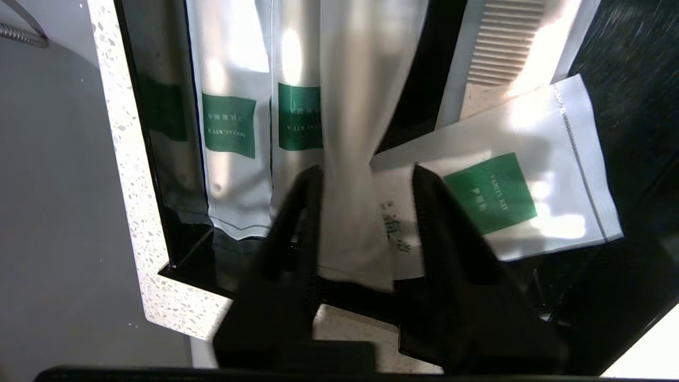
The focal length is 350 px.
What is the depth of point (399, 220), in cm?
14.8
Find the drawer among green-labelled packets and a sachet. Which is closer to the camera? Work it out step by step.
Drawer among green-labelled packets: at (230, 133), depth ~ 16.0 cm
Sachet: at (494, 191), depth ~ 13.7 cm
Compare the depths: 13.7 < 16.0
Closer to the camera: sachet
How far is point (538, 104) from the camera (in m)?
0.123
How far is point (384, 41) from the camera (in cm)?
11.5
